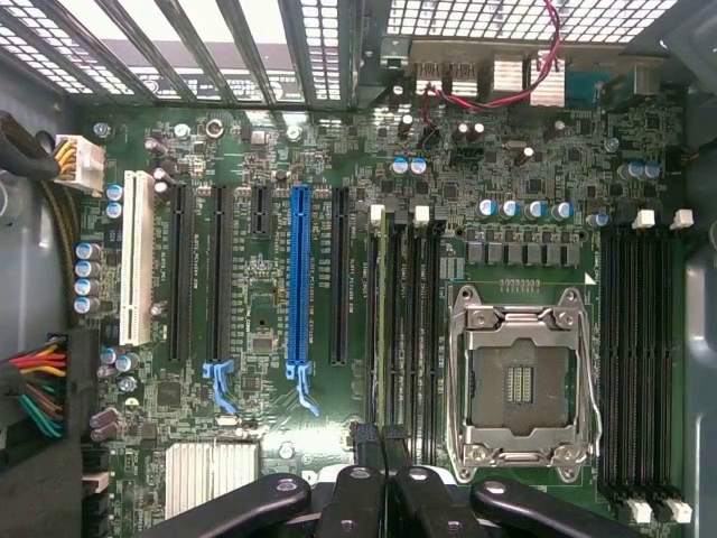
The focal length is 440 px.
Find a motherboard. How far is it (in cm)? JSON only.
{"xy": [303, 277], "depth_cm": 22.6}
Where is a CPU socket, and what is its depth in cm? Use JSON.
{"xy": [521, 404], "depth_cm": 23.1}
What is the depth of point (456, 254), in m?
0.23
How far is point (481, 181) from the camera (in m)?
0.24
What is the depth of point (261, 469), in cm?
22.9
